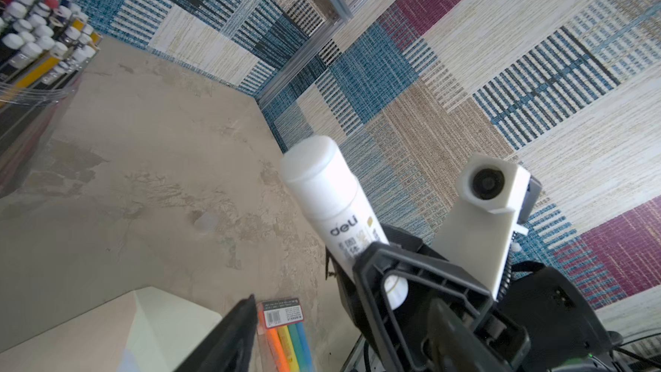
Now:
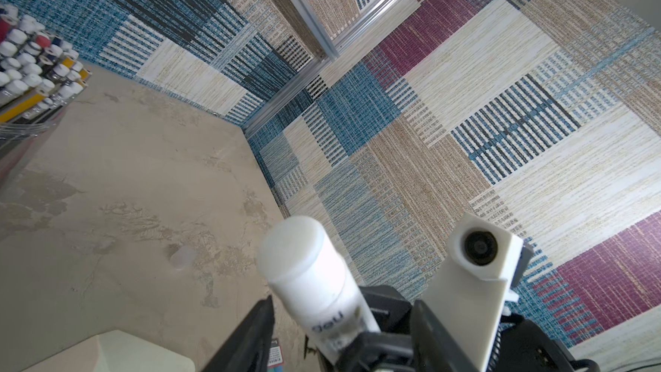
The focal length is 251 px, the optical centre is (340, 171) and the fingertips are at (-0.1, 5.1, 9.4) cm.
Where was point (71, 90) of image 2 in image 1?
[84, 54]
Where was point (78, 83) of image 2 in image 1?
[90, 47]
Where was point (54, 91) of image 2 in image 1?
[68, 55]
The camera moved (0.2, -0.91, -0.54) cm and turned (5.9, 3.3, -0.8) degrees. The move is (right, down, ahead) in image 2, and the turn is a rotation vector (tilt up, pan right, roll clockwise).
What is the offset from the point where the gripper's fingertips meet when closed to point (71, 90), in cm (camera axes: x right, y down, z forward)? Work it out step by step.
Same point in image 1: (84, 54)
Lens distortion: small, but non-square pixels can throw off triangulation
Depth ~ 19.3 cm
Right of the camera ~ -20.7 cm
Down from the camera ~ -5.8 cm
Offset = (right, down, depth) - fingertips = (-20.7, -5.8, 19.3) - (-0.1, 5.1, 9.4) = (-20.6, -10.9, 9.9) cm
If I closed now, would that point be between the fingertips? no
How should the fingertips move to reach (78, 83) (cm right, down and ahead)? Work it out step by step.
Same point in image 1: (90, 47)
Lens distortion: small, but non-square pixels can throw off triangulation
Depth ~ 20.0 cm
Right of the camera ~ -20.9 cm
Down from the camera ~ -6.5 cm
Offset = (right, down, depth) - fingertips = (-20.9, -6.5, 20.0) - (-0.1, 5.1, 9.4) = (-20.8, -11.6, 10.6) cm
If I closed now, would that point be between the fingertips? no
